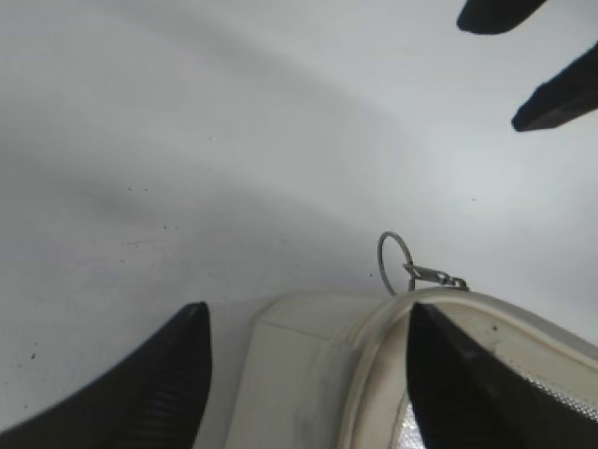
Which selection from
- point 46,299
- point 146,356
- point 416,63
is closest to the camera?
point 146,356

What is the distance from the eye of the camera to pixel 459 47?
1.104 ft

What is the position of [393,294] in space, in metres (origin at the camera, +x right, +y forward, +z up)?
(0.060, 0.301, -0.054)

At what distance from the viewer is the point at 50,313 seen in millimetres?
249

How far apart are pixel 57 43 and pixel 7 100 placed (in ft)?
0.138

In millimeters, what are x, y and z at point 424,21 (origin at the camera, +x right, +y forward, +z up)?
(88, 331, 136)

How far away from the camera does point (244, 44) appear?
284mm

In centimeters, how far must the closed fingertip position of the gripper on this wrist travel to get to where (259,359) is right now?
15.1

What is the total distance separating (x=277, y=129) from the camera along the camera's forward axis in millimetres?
291

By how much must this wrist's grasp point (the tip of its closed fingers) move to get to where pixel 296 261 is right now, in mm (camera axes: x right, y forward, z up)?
(-6, 169, 1)

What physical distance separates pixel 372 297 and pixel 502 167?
14.2 cm

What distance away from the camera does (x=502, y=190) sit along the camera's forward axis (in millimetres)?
338

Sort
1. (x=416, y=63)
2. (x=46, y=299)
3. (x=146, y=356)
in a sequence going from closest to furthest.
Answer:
(x=146, y=356) → (x=46, y=299) → (x=416, y=63)

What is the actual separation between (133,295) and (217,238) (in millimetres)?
57

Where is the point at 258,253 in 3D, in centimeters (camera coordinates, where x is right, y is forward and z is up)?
(-2.7, 28.3, -2.6)

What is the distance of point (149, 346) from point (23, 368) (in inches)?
7.78

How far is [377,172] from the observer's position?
311 mm

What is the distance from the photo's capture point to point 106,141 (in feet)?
0.867

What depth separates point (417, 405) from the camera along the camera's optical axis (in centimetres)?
11.0

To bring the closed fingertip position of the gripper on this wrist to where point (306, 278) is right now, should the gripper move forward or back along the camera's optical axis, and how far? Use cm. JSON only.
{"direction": "forward", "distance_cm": 17.0}

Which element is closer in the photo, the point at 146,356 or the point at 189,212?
the point at 146,356

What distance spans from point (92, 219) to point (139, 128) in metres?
0.058

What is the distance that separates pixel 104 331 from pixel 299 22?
220 mm

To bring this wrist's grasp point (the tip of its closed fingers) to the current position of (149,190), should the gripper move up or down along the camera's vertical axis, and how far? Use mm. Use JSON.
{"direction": "up", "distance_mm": 45}

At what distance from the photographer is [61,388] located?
24.8cm

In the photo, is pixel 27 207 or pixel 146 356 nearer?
pixel 146 356

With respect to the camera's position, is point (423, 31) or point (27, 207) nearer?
point (27, 207)
